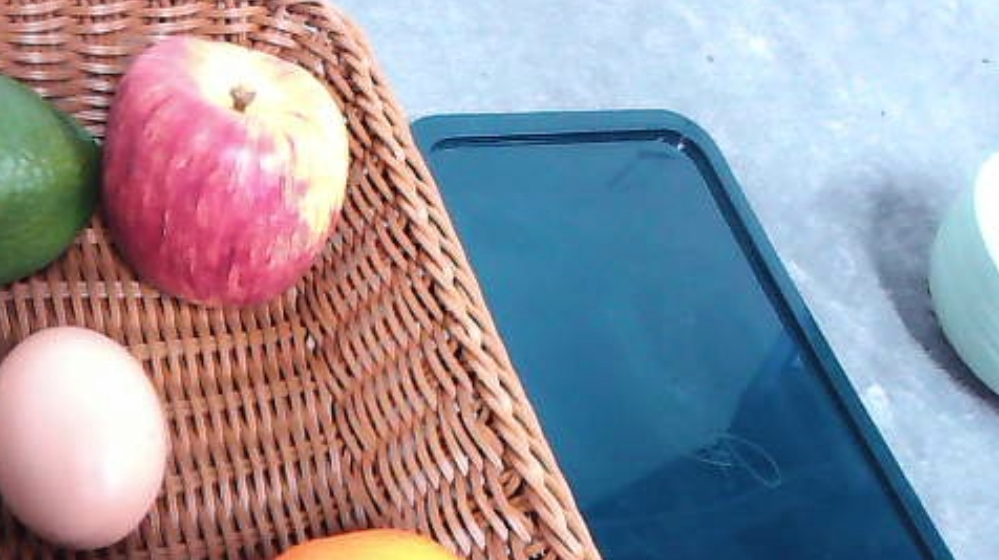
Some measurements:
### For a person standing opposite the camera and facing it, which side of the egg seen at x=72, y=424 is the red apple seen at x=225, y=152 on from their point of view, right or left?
Left.

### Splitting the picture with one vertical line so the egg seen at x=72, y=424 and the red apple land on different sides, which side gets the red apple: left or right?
Right.

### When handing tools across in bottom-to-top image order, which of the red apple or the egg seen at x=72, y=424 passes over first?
The egg.

